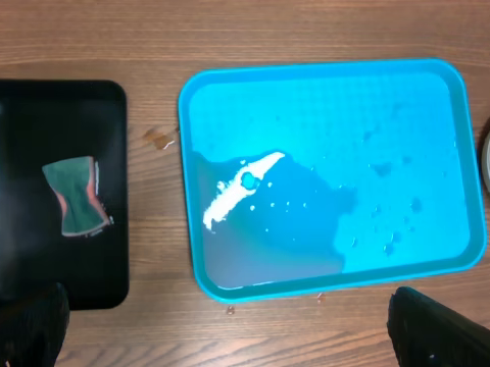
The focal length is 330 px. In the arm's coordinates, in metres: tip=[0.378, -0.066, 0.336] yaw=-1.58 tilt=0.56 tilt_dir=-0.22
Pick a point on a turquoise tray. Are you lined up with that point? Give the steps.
Turquoise tray: at (333, 192)
Spot straight below the gripper: (193, 232)
Offset right in the image ≈ 0.190 m
Offset up in the image ≈ 0.057 m
Image right, in the arm's axes = (cos(yaw), sin(yaw)) = (cos(-1.58), sin(-1.58)) = (-0.009, -1.000)
Image up, in the arm's axes = (-sin(yaw), cos(yaw)) = (1.000, -0.009)
Move = offset right × image right + offset up × image up = 0.190 × (-0.009, -1.000) + 0.057 × (1.000, -0.009) = (0.055, -0.191) m
New position = tip + move = (0.378, -0.066) + (0.055, -0.191) = (0.433, -0.257) m
Distance to move = √(0.055² + (-0.191)²) = 0.199 m
Lined up (within 0.02 m)? 0.199 ≥ 0.02, so no
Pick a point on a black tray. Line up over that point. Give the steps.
Black tray: at (38, 122)
Spot straight below the gripper: (193, 232)
Offset right in the image ≈ -0.199 m
Offset up in the image ≈ 0.136 m
Image right, in the arm's axes = (cos(yaw), sin(yaw)) = (cos(-1.58), sin(-1.58)) = (-0.009, -1.000)
Image up, in the arm's axes = (-sin(yaw), cos(yaw)) = (1.000, -0.009)
Move = offset right × image right + offset up × image up = -0.199 × (-0.009, -1.000) + 0.136 × (1.000, -0.009) = (0.138, 0.198) m
New position = tip + move = (0.378, -0.066) + (0.138, 0.198) = (0.516, 0.132) m
Distance to move = √(0.138² + 0.198²) = 0.241 m
Lined up to begin with (within 0.02 m)? 0.241 ≥ 0.02, so no
